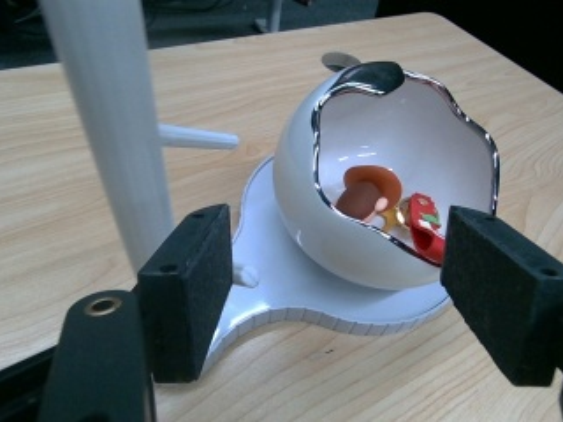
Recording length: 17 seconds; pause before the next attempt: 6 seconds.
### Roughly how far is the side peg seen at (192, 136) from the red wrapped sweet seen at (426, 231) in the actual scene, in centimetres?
12.2

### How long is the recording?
17 seconds

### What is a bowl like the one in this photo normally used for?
It is normally used for holding small items such as sweets.

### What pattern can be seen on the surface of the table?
The table has a light wood-grain pattern.

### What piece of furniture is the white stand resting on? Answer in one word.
Table

